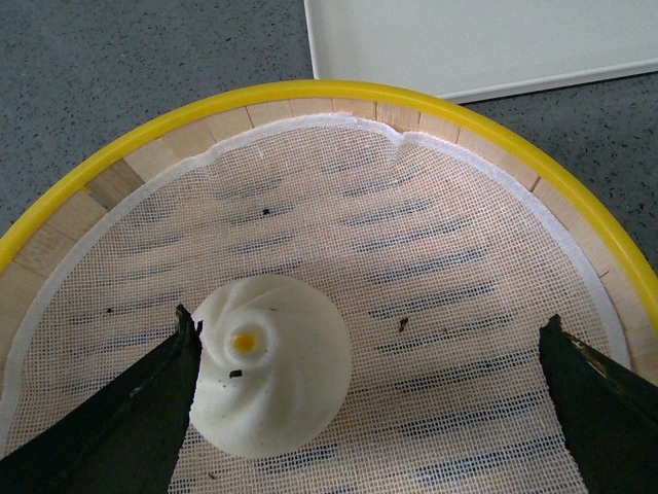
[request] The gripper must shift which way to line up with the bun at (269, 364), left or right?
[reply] For the bun at (269, 364), it's left.
